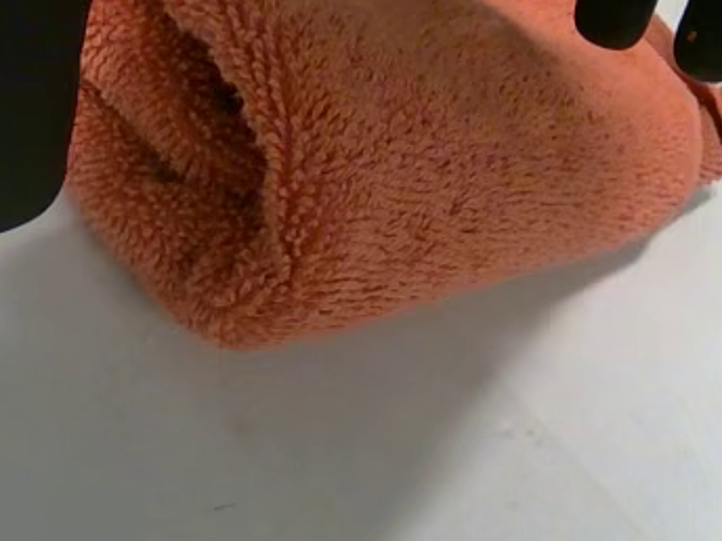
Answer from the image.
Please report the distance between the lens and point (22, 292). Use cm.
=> Point (22, 292) sits about 13.7 centimeters away.
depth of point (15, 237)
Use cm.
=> Around 14.3 centimeters.
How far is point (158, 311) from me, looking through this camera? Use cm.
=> 14.7 centimeters or so.
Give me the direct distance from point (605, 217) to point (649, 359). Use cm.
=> Around 4.1 centimeters.
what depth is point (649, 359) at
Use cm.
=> I'd estimate 20.9 centimeters.
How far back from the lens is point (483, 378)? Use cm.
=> Estimated at 17.6 centimeters.
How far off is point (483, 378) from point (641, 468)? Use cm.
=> ~4.1 centimeters
